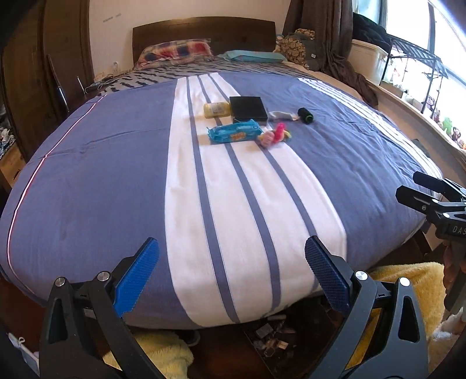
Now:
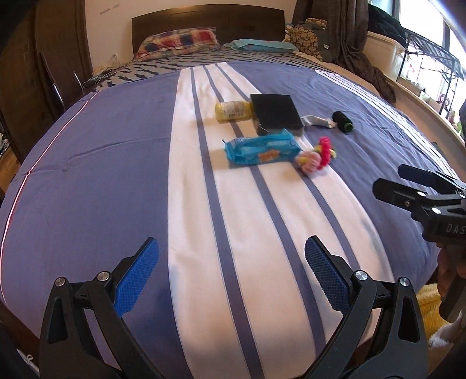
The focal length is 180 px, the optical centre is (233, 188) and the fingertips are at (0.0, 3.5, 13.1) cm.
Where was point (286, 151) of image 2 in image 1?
[250, 133]
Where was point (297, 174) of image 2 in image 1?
[258, 148]
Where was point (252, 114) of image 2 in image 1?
[231, 111]
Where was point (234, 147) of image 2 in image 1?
[214, 131]
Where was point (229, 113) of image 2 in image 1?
[213, 111]
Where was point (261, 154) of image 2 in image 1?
[232, 135]
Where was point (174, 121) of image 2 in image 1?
[173, 118]
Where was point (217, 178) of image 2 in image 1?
[201, 150]
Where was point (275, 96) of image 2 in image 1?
[248, 98]
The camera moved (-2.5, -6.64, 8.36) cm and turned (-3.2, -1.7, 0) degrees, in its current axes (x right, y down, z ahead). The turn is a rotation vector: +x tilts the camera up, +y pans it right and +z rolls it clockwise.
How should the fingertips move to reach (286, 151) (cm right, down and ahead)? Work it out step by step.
Same point in image 1: (250, 133)
Lens distortion: small
Without the rotation = (250, 133) rotated by (3.2, 1.7, 0) degrees = (256, 122)
Disparity in x = 256 - 286 = -30 px
Pixels from centre = 256 - 233 = 23 px
Depth = (focal length × move right - pixels from centre × move ahead) / disparity = (180 × (-2.5) - 23 × 8.36) / (-30) = (-450 - 192.28) / (-30) = -642.28 / (-30) = 21.4 cm
Right of the camera ≈ 6.5 cm
Down from the camera ≈ -4.6 cm
From the fingertips = (right, down, depth) - fingertips = (6.5, -4.6, 21.4) - (0.0, 3.5, 13.1) = (6.5, -8.1, 8.3) cm
Between the fingers? no
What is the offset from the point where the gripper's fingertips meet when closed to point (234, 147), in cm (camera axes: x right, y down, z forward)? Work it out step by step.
Same point in image 1: (214, 131)
Lens distortion: too large to triangulate
Depth ≈ 20.7 cm
Right of the camera = (x - centre x) × depth / focal length = (234 - 233) × 20.7 / 180 = 0.1 cm
Down from the camera = (y - centre y) × depth / focal length = (147 - 188) × 20.7 / 180 = -4.7 cm
From the fingertips = (right, down, depth) - fingertips = (0.1, -4.7, 20.7) - (0.0, 3.5, 13.1) = (0.1, -8.2, 7.6) cm
Between the fingers? no
